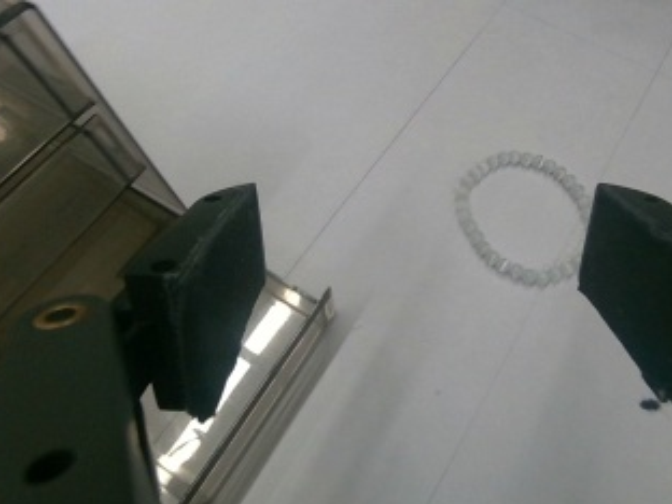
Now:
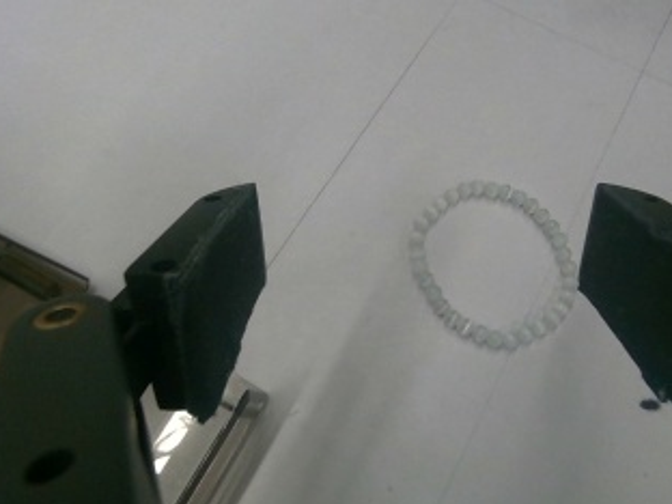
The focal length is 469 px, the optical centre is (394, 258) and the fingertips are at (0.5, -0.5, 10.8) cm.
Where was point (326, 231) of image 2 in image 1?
[385, 186]
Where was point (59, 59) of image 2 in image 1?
[165, 45]
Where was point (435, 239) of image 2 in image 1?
[478, 196]
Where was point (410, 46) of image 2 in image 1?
[457, 45]
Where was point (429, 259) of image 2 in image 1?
[473, 210]
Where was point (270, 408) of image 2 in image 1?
[337, 322]
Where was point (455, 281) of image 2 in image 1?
[495, 229]
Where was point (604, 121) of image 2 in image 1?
[623, 110]
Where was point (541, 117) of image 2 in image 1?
[569, 104]
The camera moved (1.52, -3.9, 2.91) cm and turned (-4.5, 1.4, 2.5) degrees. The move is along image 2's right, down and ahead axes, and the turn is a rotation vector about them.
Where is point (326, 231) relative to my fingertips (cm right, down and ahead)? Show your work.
Same point in image 1: (385, 186)
Lens distortion: small
Without the rotation = (385, 186) rotated by (4.5, -1.4, -2.5) degrees = (369, 148)
Parallax in y = 148 - 231 = -83 px
Pixels from centre = 148 - 258 = -110 px
Depth = (focal length × move down - pixels from centre × move ahead) / parallax = (469 × (-3.9) - (-110) × 2.91) / (-83) = (-1829.1 - (-320.1)) / (-83) = -1509 / (-83) = 18.2 cm
Right of the camera = (x - centre x) × depth / focal length = (326 - 394) × 18.2 / 469 = -2.6 cm
Down from the camera = (y - centre y) × depth / focal length = (231 - 258) × 18.2 / 469 = -1.0 cm
Offset = (right, down, depth) - fingertips = (-2.6, -1.0, 18.2) - (0.5, -0.5, 10.8) = (-3.1, -0.5, 7.4) cm
Would the fingertips close on that exact spot? no
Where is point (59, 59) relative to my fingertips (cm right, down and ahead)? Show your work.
Same point in image 1: (165, 45)
Lens distortion: small
Without the rotation = (165, 45) rotated by (4.5, -1.4, -2.5) degrees = (131, 7)
Parallax in x = 131 - 59 = 72 px
Pixels from centre = 131 - 394 = -263 px
Depth = (focal length × move right - pixels from centre × move ahead) / parallax = (469 × 1.52 - (-263) × 2.91) / 72 = (712.88 - (-765.33)) / 72 = 1478.21 / 72 = 20.5 cm
Right of the camera ≈ -14.8 cm
Down from the camera ≈ -8.9 cm
Offset = (right, down, depth) - fingertips = (-14.8, -8.9, 20.5) - (0.5, -0.5, 10.8) = (-15.3, -8.4, 9.7) cm
Would the fingertips close on that exact spot? no
